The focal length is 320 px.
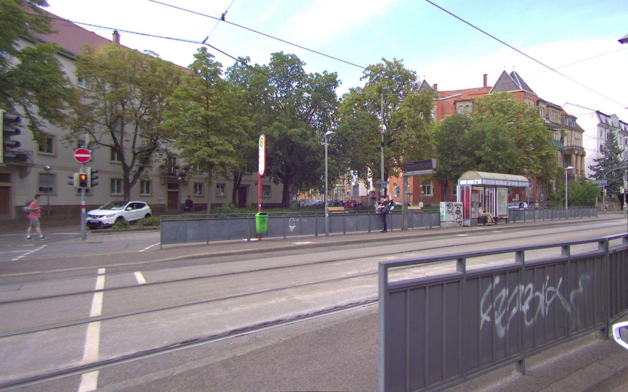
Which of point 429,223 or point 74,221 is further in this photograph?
point 74,221

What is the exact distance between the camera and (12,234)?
14355 millimetres

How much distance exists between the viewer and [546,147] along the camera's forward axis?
40.4 metres

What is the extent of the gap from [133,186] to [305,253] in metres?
30.5

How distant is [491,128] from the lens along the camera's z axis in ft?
105

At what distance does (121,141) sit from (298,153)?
58.6 feet

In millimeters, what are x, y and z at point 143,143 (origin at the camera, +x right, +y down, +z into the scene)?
(-17012, -5183, 31601)

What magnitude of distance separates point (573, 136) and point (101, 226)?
72.4 meters

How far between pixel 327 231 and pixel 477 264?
27.4 feet

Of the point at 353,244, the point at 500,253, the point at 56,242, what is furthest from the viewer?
the point at 56,242

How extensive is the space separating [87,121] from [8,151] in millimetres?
26609

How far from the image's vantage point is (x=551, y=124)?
4863 cm

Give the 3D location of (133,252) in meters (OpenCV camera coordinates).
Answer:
(-4.91, 1.40, 8.67)

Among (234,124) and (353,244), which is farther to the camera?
(234,124)

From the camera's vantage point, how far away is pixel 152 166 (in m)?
34.7

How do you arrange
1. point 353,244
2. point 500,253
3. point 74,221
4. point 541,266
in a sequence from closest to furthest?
point 541,266
point 500,253
point 353,244
point 74,221

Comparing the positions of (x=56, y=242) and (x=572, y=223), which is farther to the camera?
(x=572, y=223)

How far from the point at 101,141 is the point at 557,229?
3199 centimetres

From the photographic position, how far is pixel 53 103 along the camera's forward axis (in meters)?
16.9

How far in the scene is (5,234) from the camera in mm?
14161

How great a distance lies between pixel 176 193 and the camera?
37148mm

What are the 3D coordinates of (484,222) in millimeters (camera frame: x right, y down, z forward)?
(9622, 1326, 18426)

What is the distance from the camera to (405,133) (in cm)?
3002
